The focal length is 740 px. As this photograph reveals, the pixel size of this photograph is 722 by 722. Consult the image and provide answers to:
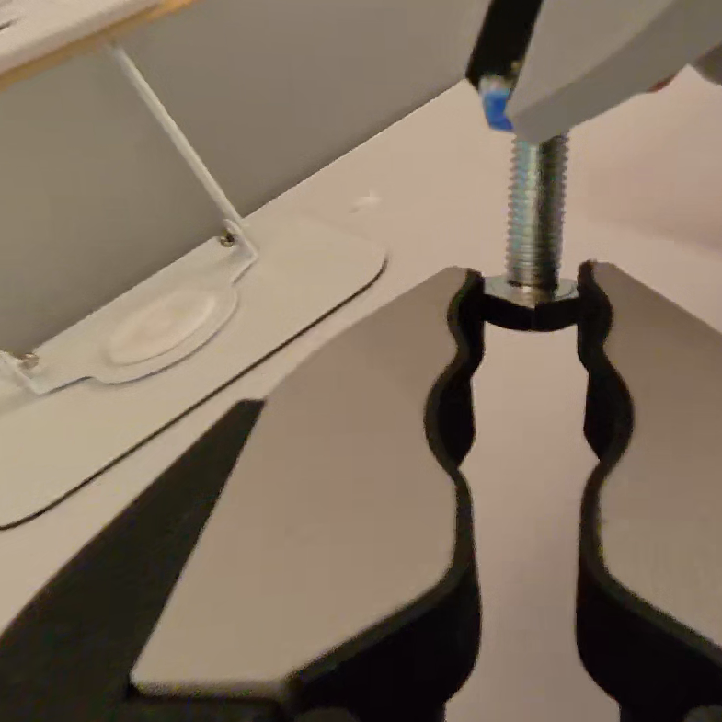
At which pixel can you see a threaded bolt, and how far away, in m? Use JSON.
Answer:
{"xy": [533, 212], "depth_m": 0.113}

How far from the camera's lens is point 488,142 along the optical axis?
0.483 meters

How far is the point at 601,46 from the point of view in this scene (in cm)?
8.7

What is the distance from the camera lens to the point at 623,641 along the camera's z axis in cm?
6.7

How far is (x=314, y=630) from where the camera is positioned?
71mm

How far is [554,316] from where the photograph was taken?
118 millimetres

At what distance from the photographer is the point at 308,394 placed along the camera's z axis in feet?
0.332

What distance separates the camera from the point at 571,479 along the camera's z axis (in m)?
0.230

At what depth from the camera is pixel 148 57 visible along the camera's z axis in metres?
0.513
